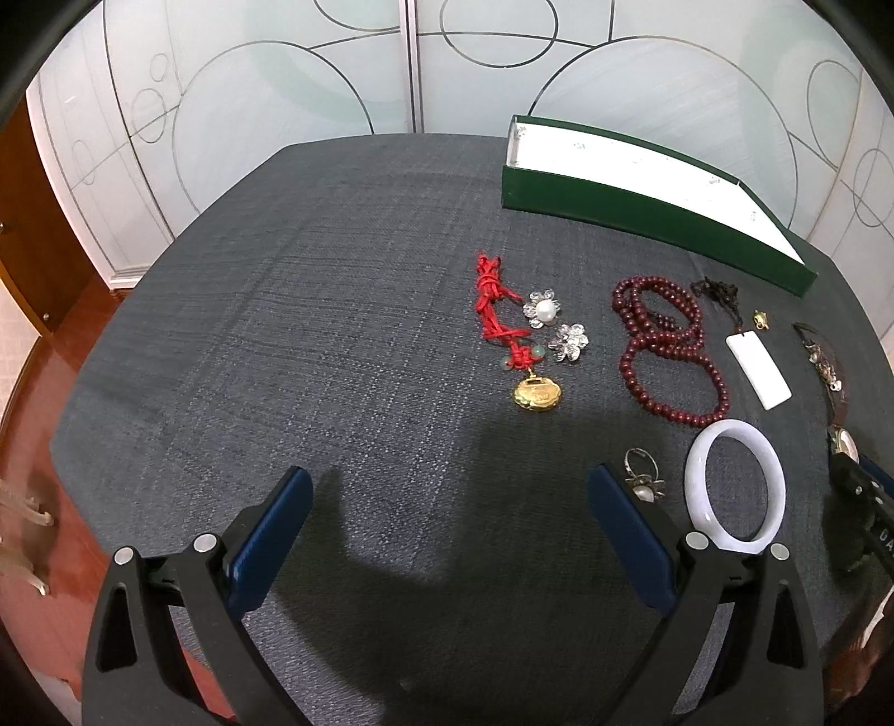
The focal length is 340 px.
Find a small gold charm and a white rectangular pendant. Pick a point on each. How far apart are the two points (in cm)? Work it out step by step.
Small gold charm: at (535, 394), depth ≈ 14.4 cm
White rectangular pendant: at (746, 346), depth ≈ 16.0 cm
Gap in the image plane ≈ 15.6 cm
Depth gap = 16.0 - 14.4 = 1.6 cm
Straight-line distance = sqrt(gap in the image plane^2 + depth gap^2) = sqrt(15.6^2 + 1.6^2) = 15.7 cm
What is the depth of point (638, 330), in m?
0.165
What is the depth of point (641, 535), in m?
0.070
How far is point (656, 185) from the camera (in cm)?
29.5
